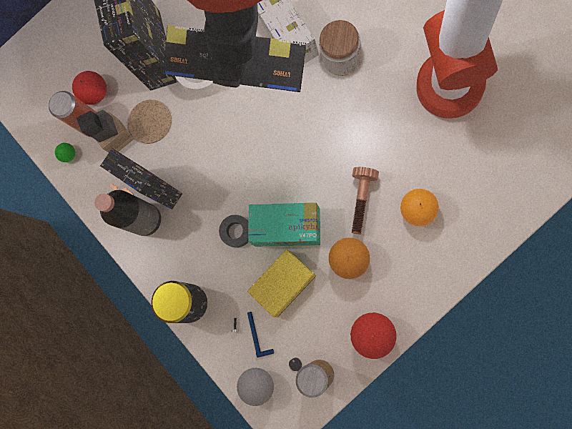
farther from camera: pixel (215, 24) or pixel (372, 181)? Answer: pixel (372, 181)
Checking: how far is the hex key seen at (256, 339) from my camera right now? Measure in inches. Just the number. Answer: 47.3
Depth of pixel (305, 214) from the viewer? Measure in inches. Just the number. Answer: 45.9
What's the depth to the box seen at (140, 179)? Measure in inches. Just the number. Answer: 43.7
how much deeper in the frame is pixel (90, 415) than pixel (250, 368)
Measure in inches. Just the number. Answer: 9.8
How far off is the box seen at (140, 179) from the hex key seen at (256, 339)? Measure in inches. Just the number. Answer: 14.3
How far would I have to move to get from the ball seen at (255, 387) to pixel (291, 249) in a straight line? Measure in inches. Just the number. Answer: 10.3
